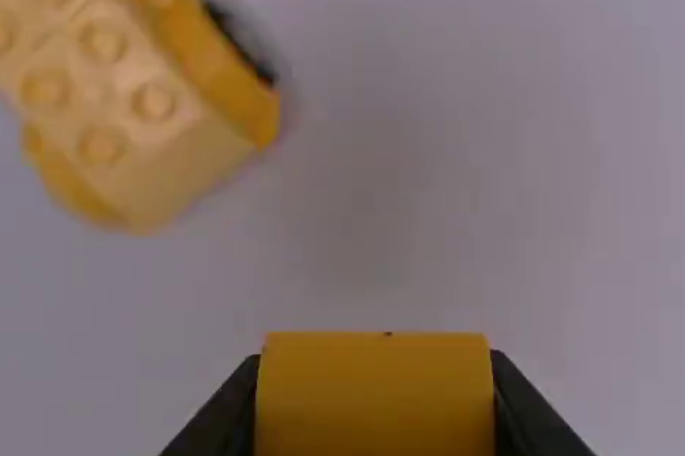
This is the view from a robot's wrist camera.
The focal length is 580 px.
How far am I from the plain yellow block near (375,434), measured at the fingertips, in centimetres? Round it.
2 cm
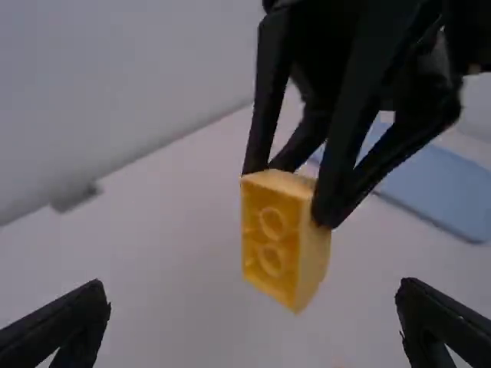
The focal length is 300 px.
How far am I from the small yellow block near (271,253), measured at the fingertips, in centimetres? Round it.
2 cm
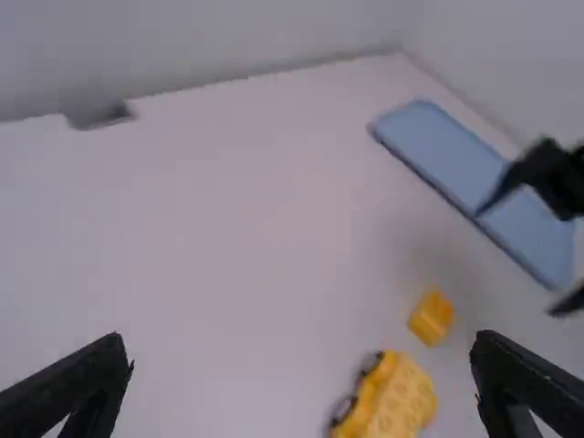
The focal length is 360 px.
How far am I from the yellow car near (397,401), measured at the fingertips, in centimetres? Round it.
20 cm
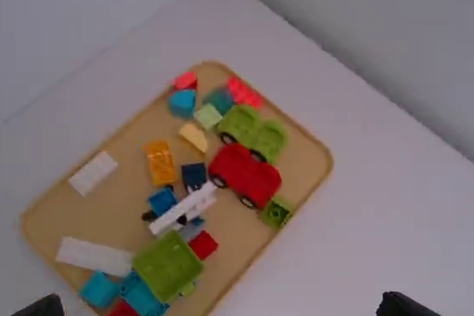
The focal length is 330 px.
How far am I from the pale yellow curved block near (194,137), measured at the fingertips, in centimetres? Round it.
37 cm
